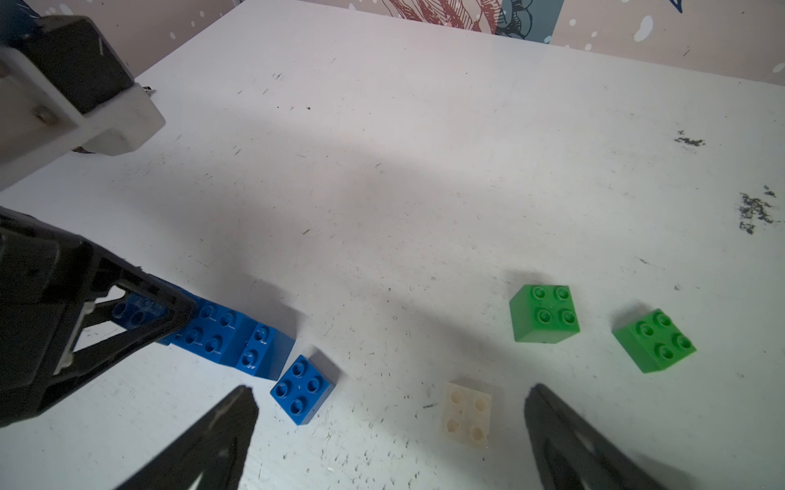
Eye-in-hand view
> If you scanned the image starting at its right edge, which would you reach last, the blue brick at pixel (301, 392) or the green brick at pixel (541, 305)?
The blue brick
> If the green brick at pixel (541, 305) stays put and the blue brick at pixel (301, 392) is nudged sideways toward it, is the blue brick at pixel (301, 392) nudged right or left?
Right
